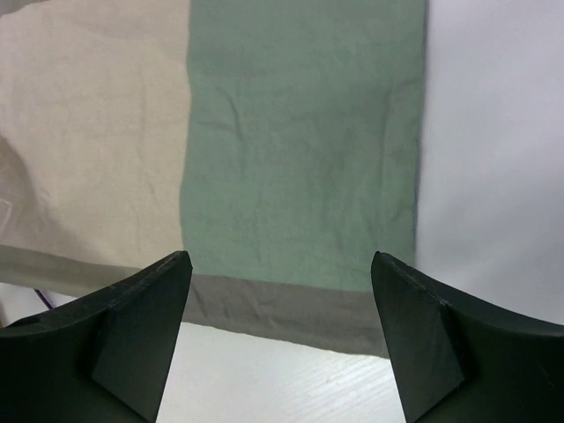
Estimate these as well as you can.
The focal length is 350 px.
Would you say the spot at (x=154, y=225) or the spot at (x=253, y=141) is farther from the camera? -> The spot at (x=154, y=225)
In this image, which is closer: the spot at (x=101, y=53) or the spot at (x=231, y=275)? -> The spot at (x=231, y=275)
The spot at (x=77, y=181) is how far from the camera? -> Approximately 15.6 in
